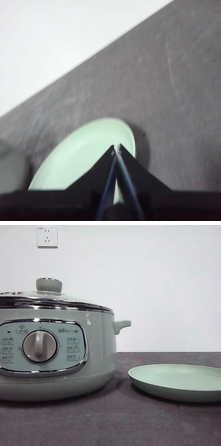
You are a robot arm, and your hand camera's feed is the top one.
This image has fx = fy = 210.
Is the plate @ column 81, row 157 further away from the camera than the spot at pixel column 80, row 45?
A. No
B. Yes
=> A
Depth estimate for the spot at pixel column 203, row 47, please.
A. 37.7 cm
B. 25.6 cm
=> A
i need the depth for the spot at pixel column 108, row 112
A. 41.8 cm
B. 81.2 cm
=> A
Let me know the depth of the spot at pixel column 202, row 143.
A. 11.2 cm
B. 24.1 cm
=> B
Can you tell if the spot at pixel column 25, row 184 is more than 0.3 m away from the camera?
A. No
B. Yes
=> B
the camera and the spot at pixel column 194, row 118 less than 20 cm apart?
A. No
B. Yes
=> A
